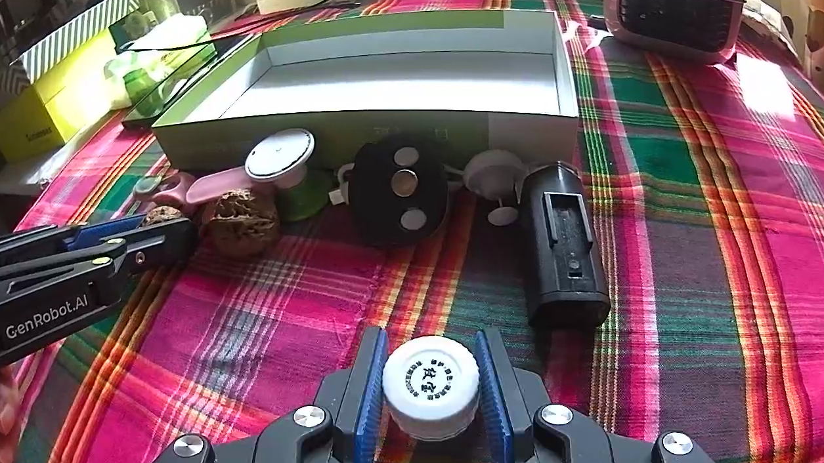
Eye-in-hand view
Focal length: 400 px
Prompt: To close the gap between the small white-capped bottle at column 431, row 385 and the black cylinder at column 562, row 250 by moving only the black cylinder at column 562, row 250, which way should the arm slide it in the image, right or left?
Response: Left

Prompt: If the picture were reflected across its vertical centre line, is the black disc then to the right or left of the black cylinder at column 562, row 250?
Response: Right

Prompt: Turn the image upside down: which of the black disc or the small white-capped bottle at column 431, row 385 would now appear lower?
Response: The black disc

